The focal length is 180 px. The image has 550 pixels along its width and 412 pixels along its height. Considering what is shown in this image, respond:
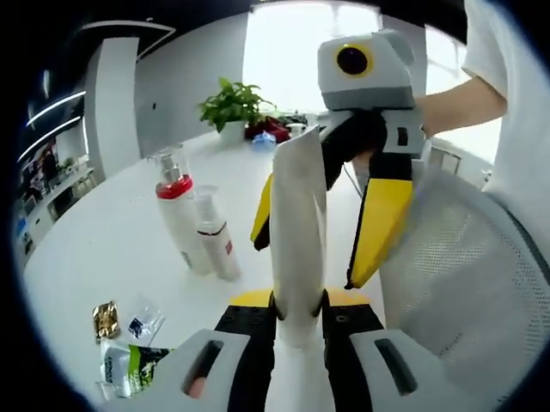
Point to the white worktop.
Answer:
(103, 258)

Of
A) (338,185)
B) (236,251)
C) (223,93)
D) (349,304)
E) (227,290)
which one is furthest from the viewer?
(223,93)

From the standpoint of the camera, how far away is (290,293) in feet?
0.28

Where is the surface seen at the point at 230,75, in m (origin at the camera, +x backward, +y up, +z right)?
(-1.754, 1.753, -0.794)

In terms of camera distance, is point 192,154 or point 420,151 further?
point 192,154

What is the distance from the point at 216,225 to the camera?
0.17 meters

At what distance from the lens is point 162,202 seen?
153mm

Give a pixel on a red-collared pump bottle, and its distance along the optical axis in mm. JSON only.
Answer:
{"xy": [179, 215], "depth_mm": 165}

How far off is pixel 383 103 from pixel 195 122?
2.75m

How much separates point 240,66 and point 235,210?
7.659 ft

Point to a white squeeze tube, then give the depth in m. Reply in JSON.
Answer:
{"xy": [298, 231], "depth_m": 0.075}

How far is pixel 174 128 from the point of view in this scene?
214.1 cm

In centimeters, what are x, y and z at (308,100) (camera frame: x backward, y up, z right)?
(-190.4, 133.5, 19.9)

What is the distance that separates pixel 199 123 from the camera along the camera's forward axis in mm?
2117

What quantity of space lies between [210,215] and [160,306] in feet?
0.49

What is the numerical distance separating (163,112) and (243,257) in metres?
3.06

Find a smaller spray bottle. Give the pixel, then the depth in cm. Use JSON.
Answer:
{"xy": [215, 245], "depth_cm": 17.5}

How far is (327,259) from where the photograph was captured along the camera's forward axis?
0.25 meters

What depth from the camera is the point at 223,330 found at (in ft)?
0.20

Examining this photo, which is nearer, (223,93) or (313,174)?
(313,174)

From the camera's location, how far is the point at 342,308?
81 mm
